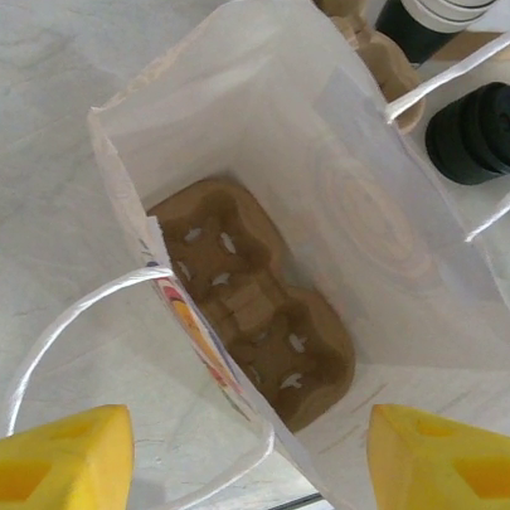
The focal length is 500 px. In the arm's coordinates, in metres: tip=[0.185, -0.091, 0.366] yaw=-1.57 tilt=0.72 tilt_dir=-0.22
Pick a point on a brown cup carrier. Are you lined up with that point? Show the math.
Brown cup carrier: at (253, 305)
Where the gripper would land, going straight down: (170, 383)
Error right in the image ≈ 0.065 m
Error up in the image ≈ 0.063 m
Image right, in the arm's axes = (cos(yaw), sin(yaw)) = (cos(-1.57), sin(-1.57)) = (0.001, -1.000)
Image up, in the arm's axes = (-sin(yaw), cos(yaw)) = (1.000, 0.001)
Move = error right * image right + error up * image up = 0.065 * (0.001, -1.000) + 0.063 * (1.000, 0.001) = (0.063, -0.065) m
New position = tip + move = (0.185, -0.091) + (0.063, -0.065) = (0.248, -0.156) m
Length of the move = sqrt(0.063^2 + (-0.065)^2) = 0.091 m
Lined up (within 0.02 m)? 0.091 >= 0.02, so no
